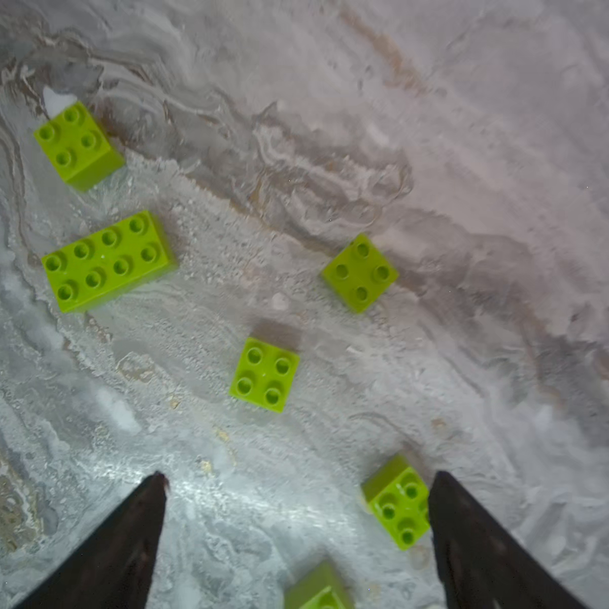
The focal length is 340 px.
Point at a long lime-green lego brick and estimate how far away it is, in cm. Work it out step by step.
Location: (124, 255)
Endpoints: (52, 289), (165, 237)
Size in pixels = sqrt((165 - 52)**2 + (289 - 237)**2) = 124 px
Actual size ~ 6.5 cm
Depth = focal length * actual size / size in pixels = 340 * 6.5 / 124 = 17.8 cm
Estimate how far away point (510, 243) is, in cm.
21.7
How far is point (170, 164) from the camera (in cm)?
21.3
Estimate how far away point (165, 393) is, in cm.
20.8
